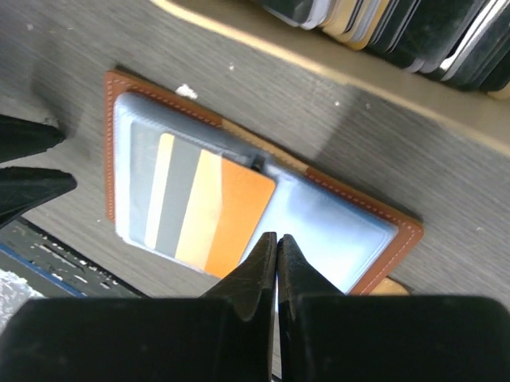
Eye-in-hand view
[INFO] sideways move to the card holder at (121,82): left: 7.1 cm
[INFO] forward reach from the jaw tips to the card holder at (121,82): 6.1 cm
